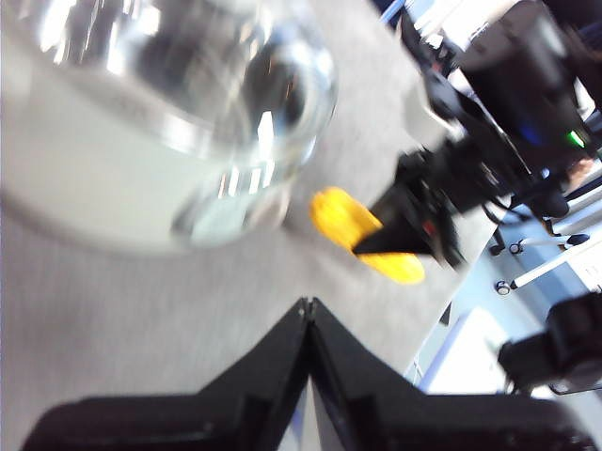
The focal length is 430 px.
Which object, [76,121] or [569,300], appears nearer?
[76,121]

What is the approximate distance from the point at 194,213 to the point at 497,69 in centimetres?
20.6

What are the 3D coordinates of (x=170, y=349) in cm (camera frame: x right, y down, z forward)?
(-9.7, 8.7, 30.2)

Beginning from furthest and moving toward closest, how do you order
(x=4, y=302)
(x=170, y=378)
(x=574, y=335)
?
(x=574, y=335) > (x=170, y=378) > (x=4, y=302)

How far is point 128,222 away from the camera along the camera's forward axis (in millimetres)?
267

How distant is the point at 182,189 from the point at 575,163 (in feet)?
0.824

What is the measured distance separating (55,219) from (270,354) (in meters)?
0.227

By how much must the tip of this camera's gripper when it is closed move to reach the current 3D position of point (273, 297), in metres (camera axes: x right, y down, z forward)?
(-0.031, 0.037, 0.246)

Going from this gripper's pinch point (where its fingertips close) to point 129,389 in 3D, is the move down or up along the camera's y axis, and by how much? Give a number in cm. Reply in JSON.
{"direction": "down", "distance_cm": 7.8}

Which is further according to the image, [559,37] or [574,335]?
[574,335]

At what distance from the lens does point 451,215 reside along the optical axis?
0.339 metres

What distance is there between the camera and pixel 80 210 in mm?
256

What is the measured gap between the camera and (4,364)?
0.241 metres

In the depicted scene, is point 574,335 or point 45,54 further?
point 574,335

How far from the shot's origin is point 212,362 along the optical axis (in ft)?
1.037

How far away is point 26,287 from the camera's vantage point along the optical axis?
26.6 centimetres

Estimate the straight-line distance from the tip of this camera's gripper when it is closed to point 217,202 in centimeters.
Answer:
15.1

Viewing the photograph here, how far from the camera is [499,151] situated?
0.297 meters

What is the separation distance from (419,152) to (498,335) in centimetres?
34.6

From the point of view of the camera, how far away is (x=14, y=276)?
26.5cm

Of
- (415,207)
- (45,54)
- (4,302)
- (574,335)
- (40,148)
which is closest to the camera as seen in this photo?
(45,54)

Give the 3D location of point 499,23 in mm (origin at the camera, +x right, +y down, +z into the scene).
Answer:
(117, -125, 264)

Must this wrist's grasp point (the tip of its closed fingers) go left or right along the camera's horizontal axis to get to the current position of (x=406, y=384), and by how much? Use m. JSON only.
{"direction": "right", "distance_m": 0.019}

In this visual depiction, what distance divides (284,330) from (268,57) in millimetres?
323

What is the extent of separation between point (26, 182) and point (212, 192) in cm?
10.4

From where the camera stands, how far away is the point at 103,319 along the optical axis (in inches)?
11.21

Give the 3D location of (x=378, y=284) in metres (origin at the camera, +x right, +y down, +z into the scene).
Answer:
(0.079, 0.065, 0.477)
